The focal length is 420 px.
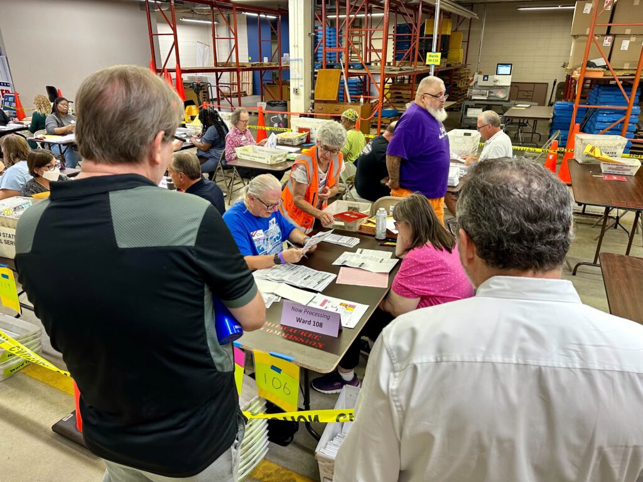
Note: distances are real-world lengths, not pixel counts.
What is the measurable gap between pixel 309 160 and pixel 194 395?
2.49m

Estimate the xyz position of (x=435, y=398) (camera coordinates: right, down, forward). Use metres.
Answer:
(0.22, 0.31, 0.83)

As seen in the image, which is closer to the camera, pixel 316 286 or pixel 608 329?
pixel 608 329

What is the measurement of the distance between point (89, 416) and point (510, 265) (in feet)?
3.77

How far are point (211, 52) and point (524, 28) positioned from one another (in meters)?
12.6

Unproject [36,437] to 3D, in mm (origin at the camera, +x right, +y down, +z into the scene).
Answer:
(-1697, 1170, 2506)

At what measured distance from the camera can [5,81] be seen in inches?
418

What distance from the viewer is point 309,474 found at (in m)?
2.27

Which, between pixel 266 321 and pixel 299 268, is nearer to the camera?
pixel 266 321

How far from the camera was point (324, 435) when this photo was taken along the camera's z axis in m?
2.09

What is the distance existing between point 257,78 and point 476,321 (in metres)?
19.8

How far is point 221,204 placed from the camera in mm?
3799

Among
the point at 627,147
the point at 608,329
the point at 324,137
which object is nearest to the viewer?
the point at 608,329

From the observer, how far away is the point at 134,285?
0.90 m

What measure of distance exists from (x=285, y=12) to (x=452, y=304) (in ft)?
57.5

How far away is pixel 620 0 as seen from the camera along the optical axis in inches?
292

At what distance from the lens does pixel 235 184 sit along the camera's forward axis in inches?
291

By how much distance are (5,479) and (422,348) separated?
257 centimetres

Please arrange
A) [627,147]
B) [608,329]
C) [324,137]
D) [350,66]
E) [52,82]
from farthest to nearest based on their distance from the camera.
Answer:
[52,82]
[350,66]
[627,147]
[324,137]
[608,329]

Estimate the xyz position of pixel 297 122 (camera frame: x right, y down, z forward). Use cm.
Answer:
(-43, -212, 754)

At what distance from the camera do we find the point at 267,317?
217 centimetres

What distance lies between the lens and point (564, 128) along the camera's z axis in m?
9.60

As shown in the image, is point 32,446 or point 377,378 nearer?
point 377,378
